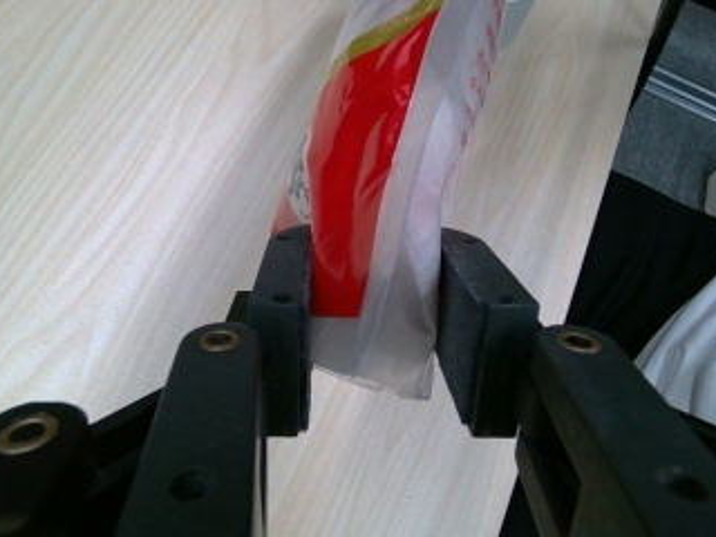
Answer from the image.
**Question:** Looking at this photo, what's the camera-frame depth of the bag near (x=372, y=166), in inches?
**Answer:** 4.0 inches

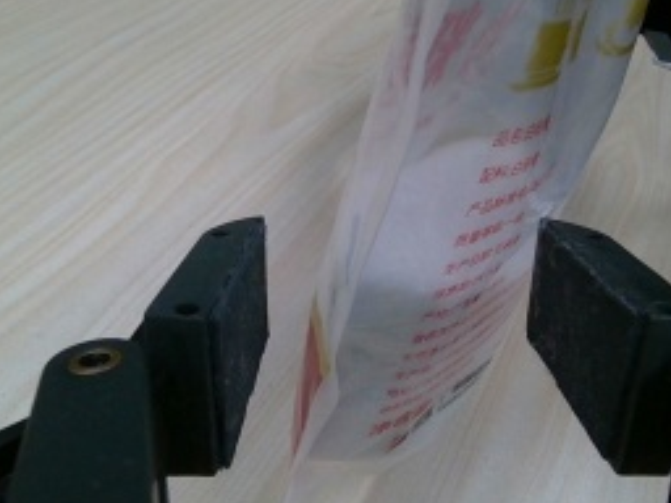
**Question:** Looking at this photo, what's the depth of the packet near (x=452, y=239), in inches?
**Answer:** 4.3 inches

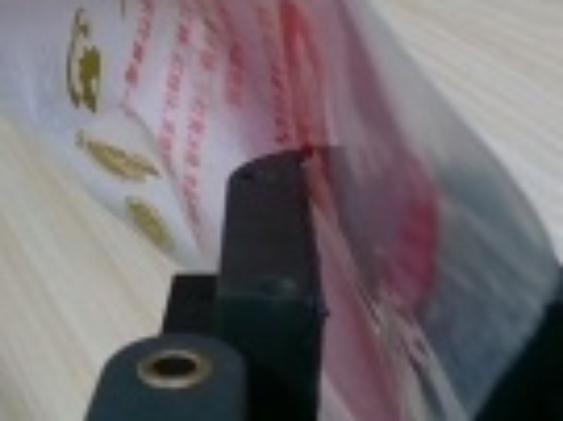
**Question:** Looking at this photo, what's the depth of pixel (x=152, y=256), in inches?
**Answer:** 14.2 inches

